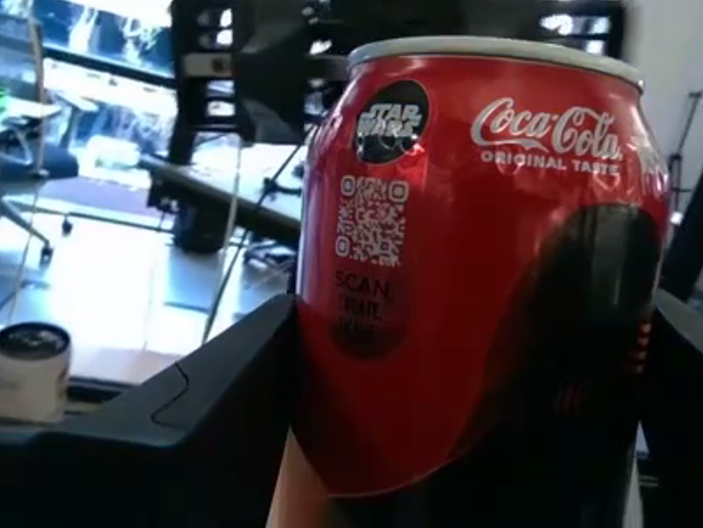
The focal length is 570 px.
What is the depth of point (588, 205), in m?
0.080
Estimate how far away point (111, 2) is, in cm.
300.9
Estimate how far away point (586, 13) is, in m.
0.215
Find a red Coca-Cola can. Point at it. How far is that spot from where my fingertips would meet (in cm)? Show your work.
Where the fingertips would meet: pixel (442, 317), depth: about 11.0 cm
Red Coca-Cola can: pixel (481, 249), depth: about 8.0 cm
Forward = object depth - fingertip depth = 8.0 - 11.0 = -3.0 cm
Right of the fingertips: about 0.3 cm
Down from the fingertips: about -1.5 cm
Distance = sqrt(forward^2 + right^2 + down^2) = sqrt((-3.0)^2 + 0.3^2 + (-1.5)^2) = 3.4 cm
